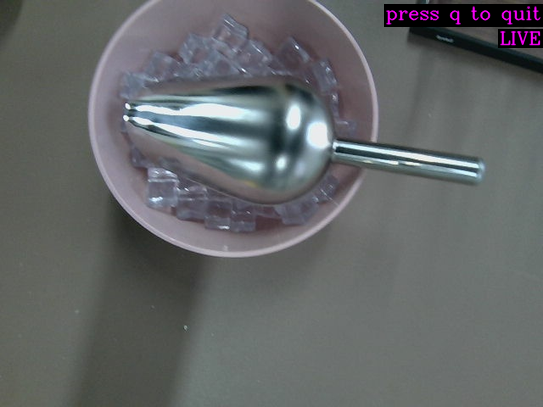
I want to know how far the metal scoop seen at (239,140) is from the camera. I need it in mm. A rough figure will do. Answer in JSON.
{"estimate_mm": 262}
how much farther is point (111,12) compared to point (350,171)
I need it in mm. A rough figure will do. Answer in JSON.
{"estimate_mm": 77}
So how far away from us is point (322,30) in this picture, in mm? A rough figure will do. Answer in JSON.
{"estimate_mm": 301}
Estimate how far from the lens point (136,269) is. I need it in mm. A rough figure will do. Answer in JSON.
{"estimate_mm": 360}
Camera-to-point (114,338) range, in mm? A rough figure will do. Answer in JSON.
{"estimate_mm": 356}
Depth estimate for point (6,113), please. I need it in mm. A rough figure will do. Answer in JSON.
{"estimate_mm": 358}
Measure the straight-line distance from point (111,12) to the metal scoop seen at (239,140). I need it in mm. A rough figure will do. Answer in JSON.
{"estimate_mm": 215}
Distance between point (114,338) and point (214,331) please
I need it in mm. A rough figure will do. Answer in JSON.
{"estimate_mm": 90}
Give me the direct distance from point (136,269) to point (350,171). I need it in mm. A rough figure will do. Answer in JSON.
{"estimate_mm": 213}
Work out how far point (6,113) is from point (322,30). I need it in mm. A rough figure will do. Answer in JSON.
{"estimate_mm": 292}
